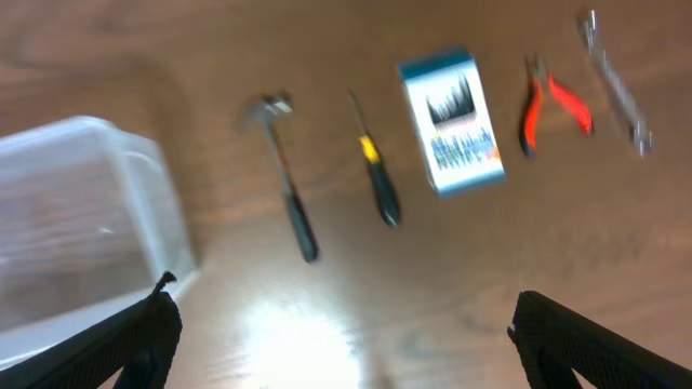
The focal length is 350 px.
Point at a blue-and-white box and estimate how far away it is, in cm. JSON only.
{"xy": [443, 86], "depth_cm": 36.6}
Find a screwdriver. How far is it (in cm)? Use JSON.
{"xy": [385, 195], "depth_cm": 37.9}
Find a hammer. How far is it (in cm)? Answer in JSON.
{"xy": [265, 109], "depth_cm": 38.1}
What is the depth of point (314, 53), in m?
0.381
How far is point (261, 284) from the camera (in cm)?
39.7
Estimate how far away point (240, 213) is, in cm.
39.1
